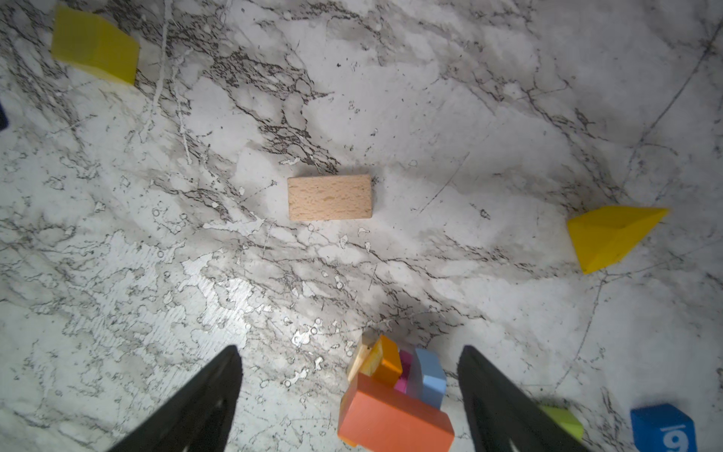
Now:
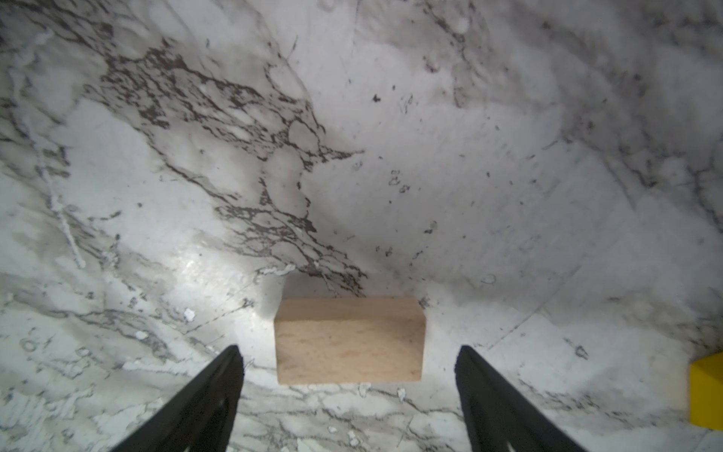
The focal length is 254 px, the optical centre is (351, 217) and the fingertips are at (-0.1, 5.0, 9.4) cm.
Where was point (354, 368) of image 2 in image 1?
[332, 208]
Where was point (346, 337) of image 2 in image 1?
[326, 187]
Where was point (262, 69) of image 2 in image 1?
[283, 56]
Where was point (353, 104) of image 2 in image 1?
[327, 69]
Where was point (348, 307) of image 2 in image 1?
[328, 176]
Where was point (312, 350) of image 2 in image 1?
[308, 196]
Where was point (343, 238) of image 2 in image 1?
[325, 140]
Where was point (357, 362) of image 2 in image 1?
[333, 204]
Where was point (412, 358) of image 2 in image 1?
[365, 200]
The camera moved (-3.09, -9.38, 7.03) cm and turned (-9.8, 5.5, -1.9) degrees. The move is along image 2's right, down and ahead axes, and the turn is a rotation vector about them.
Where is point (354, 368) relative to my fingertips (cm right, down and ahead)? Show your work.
Match in image 1: (332, 208)
Lens distortion: small
Corrected for the turn = (332, 208) rotated by (9.8, -5.5, 1.9) degrees = (308, 162)
Shift in y = 162 - 368 = -206 px
Pixels from centre = 162 - 217 = -55 px
Depth = (focal length * move down - pixels from centre * move ahead) / shift = (254 * (-9.38) - (-55) * 7.03) / (-206) = (-2382.52 - (-386.65)) / (-206) = -1995.87 / (-206) = 9.7 cm
Right of the camera ~ 0.1 cm
Down from the camera ~ 5.4 cm
Offset = (right, down, depth) - fingertips = (0.1, 5.4, 9.7) - (-0.1, 5.0, 9.4) = (0.2, 0.4, 0.3) cm
Between the fingers? yes
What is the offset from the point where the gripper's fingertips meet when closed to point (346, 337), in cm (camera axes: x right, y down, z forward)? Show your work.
Match in image 1: (326, 187)
Lens distortion: small
Corrected for the turn = (326, 187) rotated by (9.8, -5.5, 1.9) degrees = (301, 139)
Shift in y = 139 - 337 = -198 px
Pixels from centre = 139 - 217 = -78 px
Depth = (focal length * move down - pixels from centre * move ahead) / shift = (254 * (-9.38) - (-78) * 7.03) / (-198) = (-2382.52 - (-548.34)) / (-198) = -1834.18 / (-198) = 9.3 cm
Right of the camera ~ -0.2 cm
Down from the camera ~ 4.1 cm
Offset = (right, down, depth) - fingertips = (-0.2, 4.1, 9.3) - (-0.1, 5.0, 9.4) = (-0.1, -0.9, -0.1) cm
Between the fingers? yes
